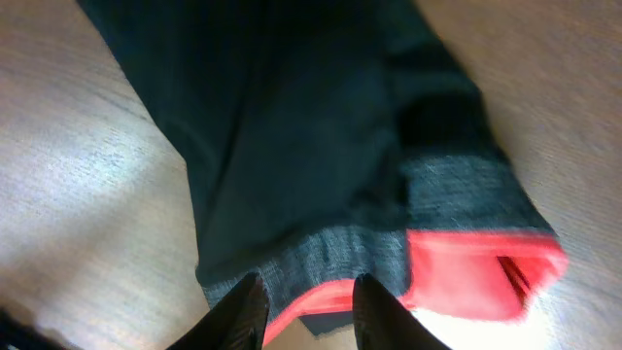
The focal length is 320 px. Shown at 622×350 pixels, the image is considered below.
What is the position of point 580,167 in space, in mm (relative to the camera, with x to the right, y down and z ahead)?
(149, -3, 170)

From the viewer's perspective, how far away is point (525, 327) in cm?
20.4

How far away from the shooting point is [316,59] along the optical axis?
181 mm

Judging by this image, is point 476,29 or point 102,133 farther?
point 102,133

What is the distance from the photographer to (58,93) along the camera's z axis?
262mm

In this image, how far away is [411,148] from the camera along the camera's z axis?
156mm

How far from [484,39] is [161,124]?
0.218 metres

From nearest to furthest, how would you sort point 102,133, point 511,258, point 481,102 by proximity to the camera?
point 511,258, point 481,102, point 102,133

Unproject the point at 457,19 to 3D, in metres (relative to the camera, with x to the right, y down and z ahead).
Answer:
(0.080, -0.082, 0.168)

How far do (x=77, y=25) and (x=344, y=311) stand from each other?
28.5 cm

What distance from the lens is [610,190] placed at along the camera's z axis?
0.169 metres

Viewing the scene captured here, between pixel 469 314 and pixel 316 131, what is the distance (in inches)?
4.99

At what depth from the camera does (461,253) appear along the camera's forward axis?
14.9cm

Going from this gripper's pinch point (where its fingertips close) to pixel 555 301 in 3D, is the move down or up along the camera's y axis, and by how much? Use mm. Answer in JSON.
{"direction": "down", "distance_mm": 45}

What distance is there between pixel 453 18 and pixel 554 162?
97 mm

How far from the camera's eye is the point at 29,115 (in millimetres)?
279

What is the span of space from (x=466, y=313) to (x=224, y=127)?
0.177m

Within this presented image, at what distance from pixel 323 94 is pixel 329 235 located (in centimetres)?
8.1

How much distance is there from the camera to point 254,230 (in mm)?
198

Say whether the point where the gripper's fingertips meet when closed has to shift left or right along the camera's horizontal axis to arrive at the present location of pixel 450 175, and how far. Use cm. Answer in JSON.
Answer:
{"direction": "right", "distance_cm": 6.8}

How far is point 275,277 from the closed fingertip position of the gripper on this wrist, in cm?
9.7

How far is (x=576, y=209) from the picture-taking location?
6.95 inches

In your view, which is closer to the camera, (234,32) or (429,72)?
(429,72)

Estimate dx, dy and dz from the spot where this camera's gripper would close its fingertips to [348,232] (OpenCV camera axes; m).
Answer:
(0.023, -0.002, 0.082)

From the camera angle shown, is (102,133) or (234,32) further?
(102,133)

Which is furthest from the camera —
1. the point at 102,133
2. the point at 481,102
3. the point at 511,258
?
the point at 102,133

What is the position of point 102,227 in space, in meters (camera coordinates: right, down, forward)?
(-0.192, 0.050, 0.292)
